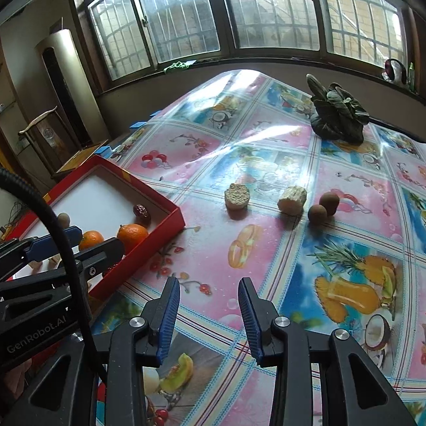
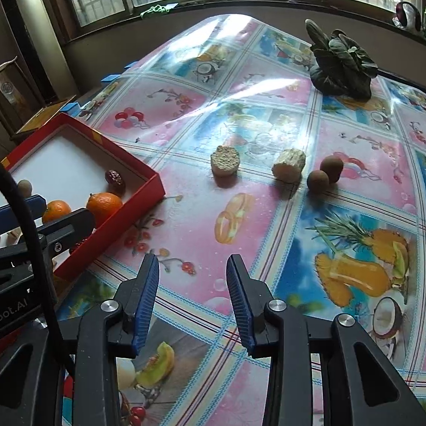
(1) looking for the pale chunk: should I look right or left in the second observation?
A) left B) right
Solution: B
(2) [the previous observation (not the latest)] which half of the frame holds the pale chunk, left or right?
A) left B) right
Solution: B
